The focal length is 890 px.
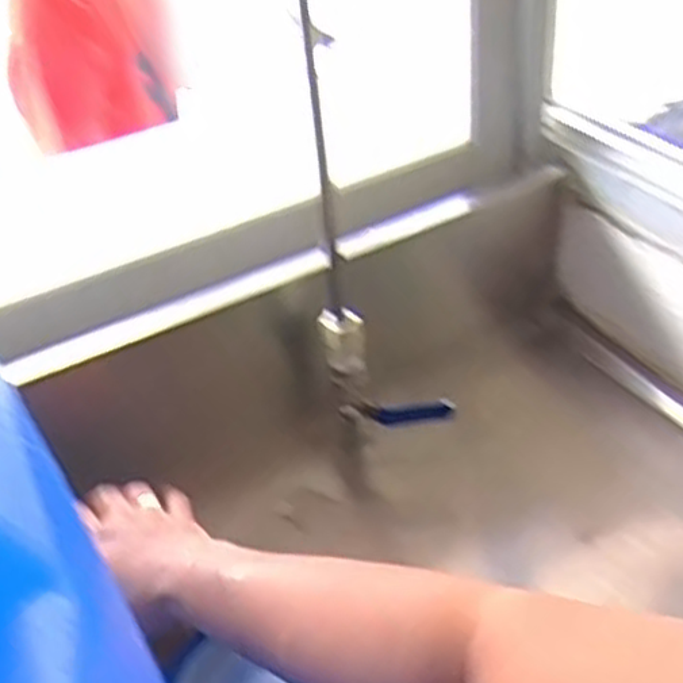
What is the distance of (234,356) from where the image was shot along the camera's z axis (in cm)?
83.4

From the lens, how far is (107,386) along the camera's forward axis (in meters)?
0.883

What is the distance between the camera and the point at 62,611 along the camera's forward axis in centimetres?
24.2

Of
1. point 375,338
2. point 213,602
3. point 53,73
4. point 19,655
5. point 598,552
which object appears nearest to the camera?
point 19,655

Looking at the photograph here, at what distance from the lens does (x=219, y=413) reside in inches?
34.41

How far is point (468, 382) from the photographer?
843 mm

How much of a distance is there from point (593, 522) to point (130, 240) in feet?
1.870

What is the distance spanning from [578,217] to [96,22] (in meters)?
0.756

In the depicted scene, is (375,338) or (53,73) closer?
(375,338)

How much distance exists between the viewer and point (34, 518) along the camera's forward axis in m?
0.256

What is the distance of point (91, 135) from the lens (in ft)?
4.182

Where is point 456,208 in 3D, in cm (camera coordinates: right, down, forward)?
(10.9, -12.5, 85.0)

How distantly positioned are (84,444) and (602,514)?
0.514 meters

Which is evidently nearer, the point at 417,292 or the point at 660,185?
the point at 660,185

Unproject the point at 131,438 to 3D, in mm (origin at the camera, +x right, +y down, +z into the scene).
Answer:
(-211, 98, 903)

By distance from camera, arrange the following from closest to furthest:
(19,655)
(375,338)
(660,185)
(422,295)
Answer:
(19,655) → (660,185) → (375,338) → (422,295)

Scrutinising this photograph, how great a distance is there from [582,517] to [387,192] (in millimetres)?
369

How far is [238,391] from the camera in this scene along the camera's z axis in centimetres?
85.4

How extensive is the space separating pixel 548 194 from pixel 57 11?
0.748 metres

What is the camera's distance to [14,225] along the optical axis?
1069 mm

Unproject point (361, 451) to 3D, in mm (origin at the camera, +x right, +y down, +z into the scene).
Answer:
(18, 97, 785)

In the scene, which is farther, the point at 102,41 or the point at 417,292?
the point at 102,41

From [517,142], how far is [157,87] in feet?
2.367
